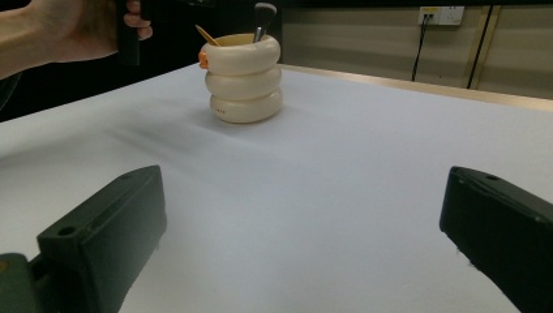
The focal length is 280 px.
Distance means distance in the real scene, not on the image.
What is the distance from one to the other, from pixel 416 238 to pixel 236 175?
165mm

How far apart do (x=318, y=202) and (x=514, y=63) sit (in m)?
1.405

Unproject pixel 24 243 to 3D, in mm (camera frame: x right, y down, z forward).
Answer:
(-201, 70, 225)

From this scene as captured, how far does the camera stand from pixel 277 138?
0.335m

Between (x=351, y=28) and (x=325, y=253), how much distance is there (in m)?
1.536

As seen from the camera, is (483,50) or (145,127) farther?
(483,50)

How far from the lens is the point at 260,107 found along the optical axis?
0.365 meters

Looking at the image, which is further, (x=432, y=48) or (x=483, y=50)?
(x=432, y=48)

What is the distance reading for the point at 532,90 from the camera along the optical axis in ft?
3.851

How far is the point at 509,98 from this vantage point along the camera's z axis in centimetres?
41.9

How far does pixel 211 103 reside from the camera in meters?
0.382

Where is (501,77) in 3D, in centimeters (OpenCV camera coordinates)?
(97.9, -33.9, 121.9)

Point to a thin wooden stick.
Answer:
(208, 35)

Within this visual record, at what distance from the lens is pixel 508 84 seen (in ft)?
3.992

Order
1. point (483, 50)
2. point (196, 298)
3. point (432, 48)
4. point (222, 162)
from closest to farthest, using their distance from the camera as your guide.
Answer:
point (196, 298) < point (222, 162) < point (483, 50) < point (432, 48)

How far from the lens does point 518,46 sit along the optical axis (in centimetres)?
114.0

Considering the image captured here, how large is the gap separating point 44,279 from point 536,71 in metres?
1.588

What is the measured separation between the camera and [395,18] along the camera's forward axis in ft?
4.403
